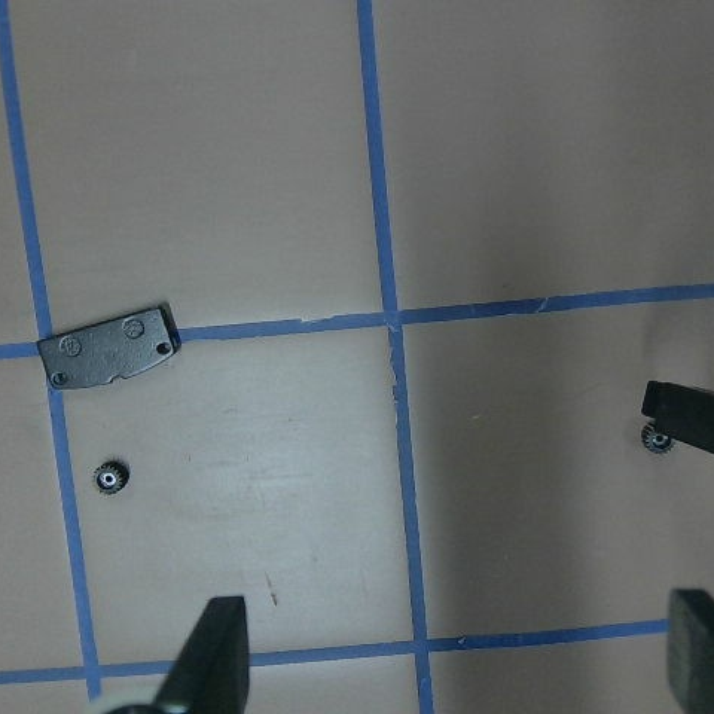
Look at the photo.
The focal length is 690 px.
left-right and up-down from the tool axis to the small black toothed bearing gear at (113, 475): left by 213 mm and down by 58 mm
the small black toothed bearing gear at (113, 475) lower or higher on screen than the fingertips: higher
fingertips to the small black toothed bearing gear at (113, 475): 381 mm
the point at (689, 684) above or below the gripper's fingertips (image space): below
